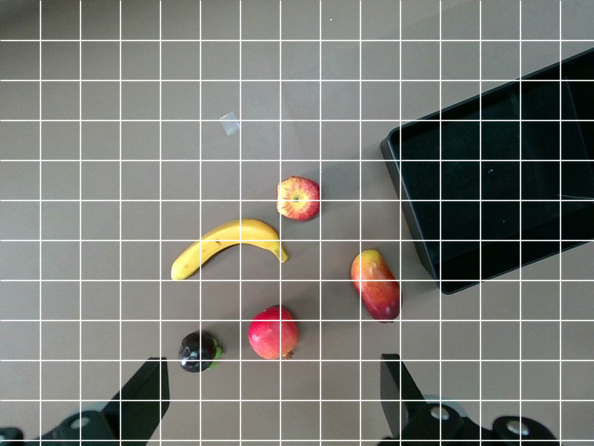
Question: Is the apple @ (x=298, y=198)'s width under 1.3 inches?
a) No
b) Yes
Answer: a)

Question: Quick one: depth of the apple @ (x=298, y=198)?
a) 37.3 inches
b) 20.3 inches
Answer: b)

